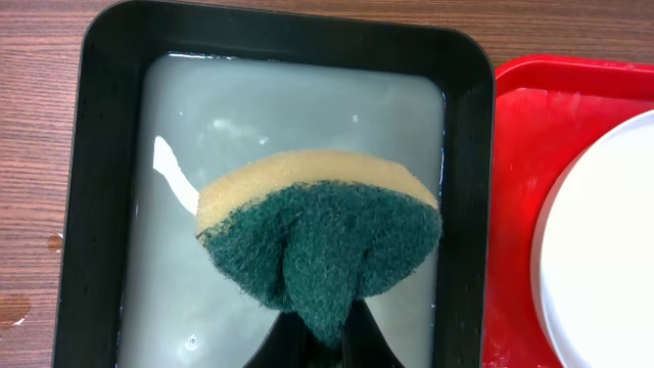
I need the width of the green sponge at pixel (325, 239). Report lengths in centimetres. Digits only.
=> 3.7
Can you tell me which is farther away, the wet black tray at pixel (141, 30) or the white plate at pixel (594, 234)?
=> white plate
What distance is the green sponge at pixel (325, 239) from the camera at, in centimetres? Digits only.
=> 7.2
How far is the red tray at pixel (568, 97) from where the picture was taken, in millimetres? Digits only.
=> 199
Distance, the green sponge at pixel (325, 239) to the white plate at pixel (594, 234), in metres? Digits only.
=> 0.202
